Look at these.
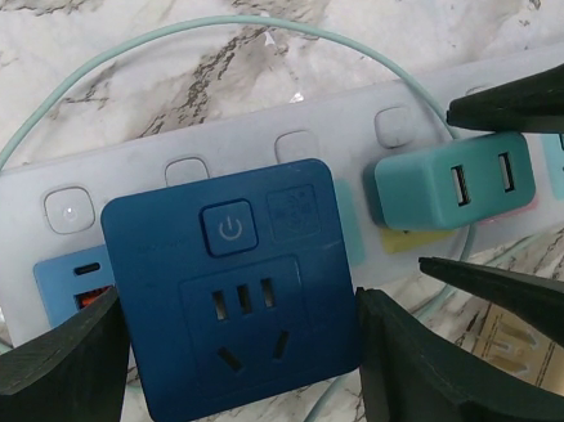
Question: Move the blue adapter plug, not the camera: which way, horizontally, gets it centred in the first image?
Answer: left

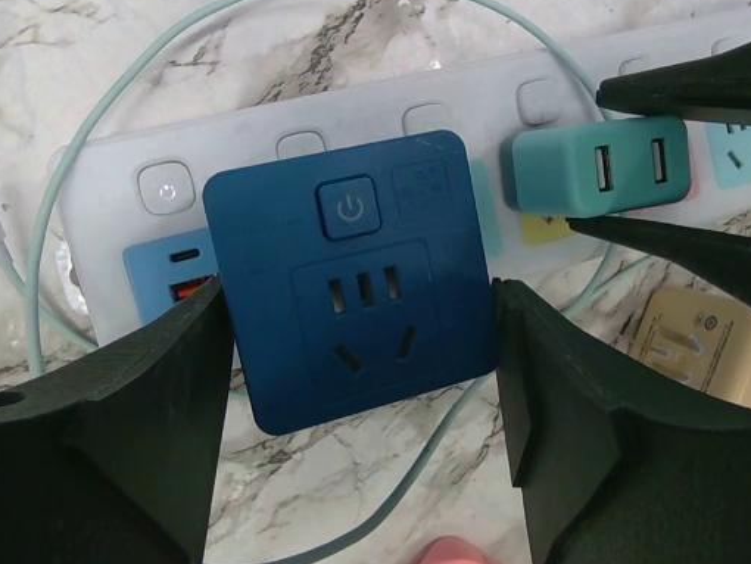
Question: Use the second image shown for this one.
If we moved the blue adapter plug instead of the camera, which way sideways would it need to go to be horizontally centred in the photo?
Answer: left

